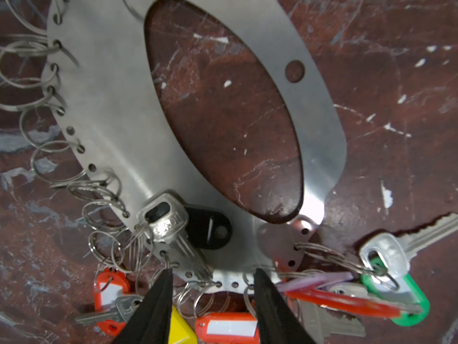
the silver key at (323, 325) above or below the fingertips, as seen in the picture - Below.
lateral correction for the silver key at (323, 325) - Right.
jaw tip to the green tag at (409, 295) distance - 4 in.
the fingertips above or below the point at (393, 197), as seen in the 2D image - Below.
